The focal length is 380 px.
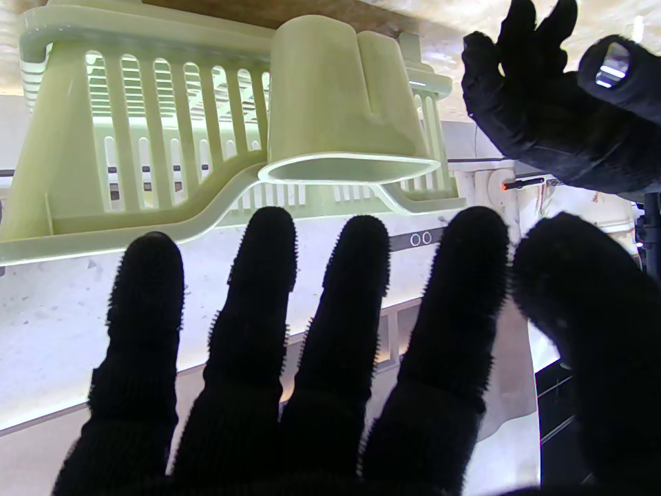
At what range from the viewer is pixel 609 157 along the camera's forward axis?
20.3cm

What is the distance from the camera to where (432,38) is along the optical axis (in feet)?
1.428

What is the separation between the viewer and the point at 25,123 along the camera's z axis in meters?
0.471

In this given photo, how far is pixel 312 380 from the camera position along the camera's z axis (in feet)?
0.311

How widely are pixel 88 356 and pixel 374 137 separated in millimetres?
511

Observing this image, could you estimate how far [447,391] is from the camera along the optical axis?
0.292 ft

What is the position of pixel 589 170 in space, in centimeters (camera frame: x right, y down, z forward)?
(13.7, -4.1, 20.9)

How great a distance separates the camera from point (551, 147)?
211 mm

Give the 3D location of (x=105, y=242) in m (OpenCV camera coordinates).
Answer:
(-0.135, -0.003, 0.215)

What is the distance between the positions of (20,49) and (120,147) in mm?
91

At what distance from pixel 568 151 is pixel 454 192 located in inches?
8.36

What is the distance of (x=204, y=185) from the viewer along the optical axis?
0.836 feet

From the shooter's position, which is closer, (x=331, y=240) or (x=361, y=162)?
(x=361, y=162)

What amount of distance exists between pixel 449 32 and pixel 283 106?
0.927 feet

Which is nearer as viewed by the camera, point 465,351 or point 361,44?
point 465,351

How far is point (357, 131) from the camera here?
24.7 centimetres

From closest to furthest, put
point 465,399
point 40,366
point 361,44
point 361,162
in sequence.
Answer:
point 465,399
point 361,44
point 361,162
point 40,366

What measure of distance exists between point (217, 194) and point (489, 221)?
19.7 cm

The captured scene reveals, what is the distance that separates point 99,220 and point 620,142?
0.951 ft

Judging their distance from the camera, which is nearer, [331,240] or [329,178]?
[329,178]

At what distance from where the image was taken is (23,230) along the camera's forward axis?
0.200 metres

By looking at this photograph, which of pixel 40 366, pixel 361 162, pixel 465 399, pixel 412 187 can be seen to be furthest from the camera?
pixel 40 366

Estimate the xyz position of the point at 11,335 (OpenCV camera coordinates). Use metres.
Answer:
(-0.409, 0.112, 0.449)
